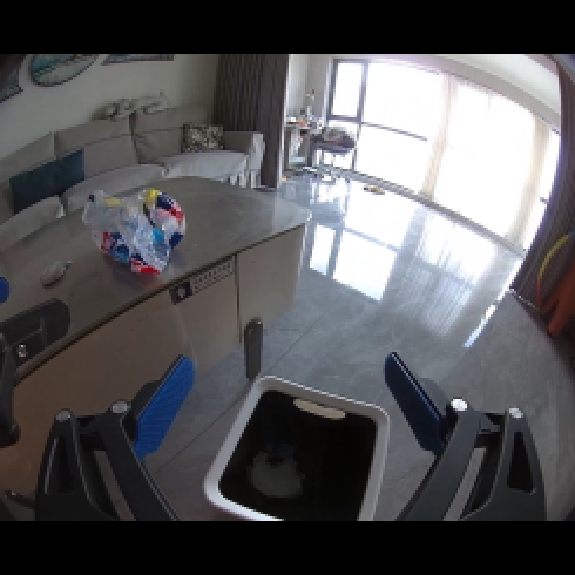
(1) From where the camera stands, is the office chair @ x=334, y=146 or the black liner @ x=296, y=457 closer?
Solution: The black liner.
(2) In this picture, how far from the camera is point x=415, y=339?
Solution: 0.80 m.
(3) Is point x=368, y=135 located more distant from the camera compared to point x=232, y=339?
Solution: Yes.
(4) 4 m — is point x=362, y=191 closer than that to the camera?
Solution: Yes.
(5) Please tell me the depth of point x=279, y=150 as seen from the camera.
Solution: 2.00 m.
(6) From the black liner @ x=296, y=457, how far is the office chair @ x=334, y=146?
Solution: 3.41 m.
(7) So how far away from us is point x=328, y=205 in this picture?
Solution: 2.08 m.
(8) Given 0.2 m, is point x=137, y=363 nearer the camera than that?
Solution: No.
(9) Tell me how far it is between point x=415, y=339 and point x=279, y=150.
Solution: 2.02 m.
